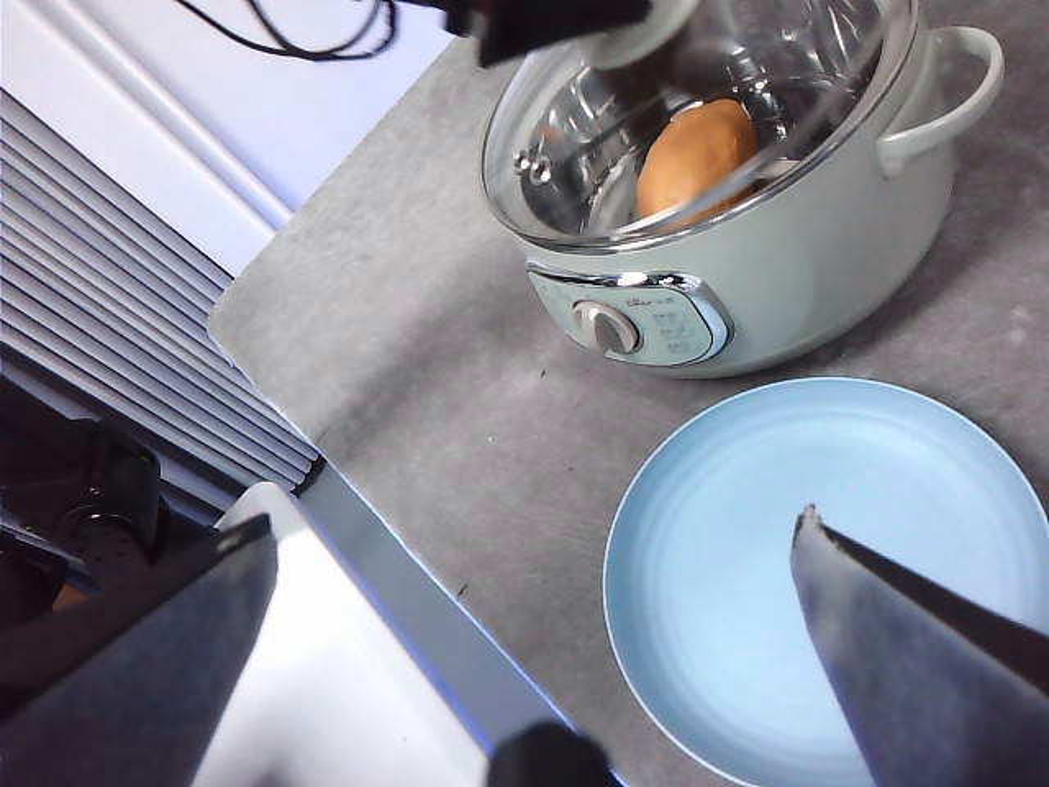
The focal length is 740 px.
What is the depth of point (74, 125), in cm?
125.6
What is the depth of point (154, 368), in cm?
147.6
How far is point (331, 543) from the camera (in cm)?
56.5
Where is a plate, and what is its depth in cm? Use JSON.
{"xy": [722, 558], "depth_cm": 38.4}
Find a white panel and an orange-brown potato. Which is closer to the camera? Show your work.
White panel: at (363, 656), depth ≈ 47.6 cm
Orange-brown potato: at (695, 156), depth ≈ 40.5 cm
Compare the depths: 40.5 < 47.6
Answer: orange-brown potato
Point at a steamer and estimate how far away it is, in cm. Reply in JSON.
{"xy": [772, 295], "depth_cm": 36.5}
